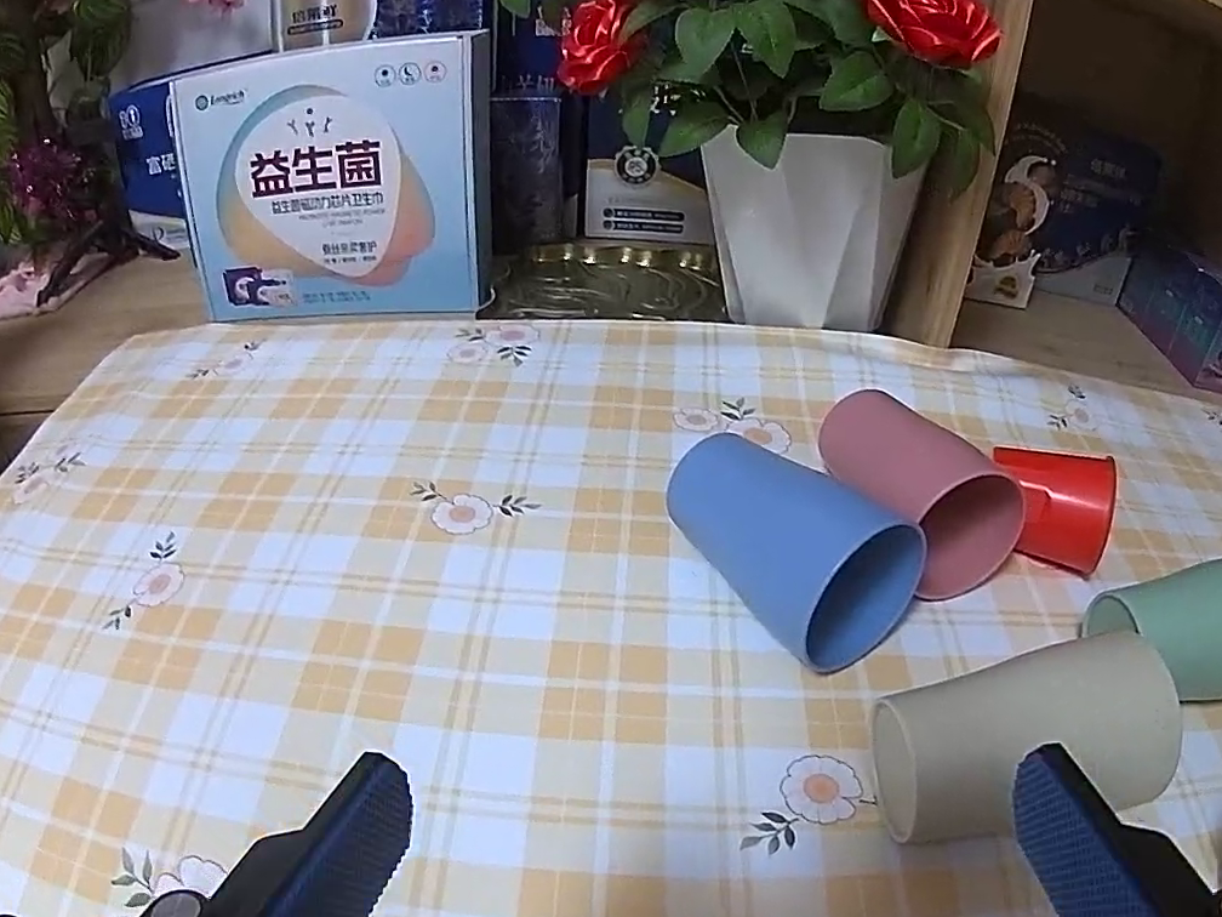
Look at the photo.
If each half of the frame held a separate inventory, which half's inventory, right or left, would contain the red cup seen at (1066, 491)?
right
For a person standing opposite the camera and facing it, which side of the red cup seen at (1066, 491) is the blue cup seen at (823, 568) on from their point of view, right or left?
right
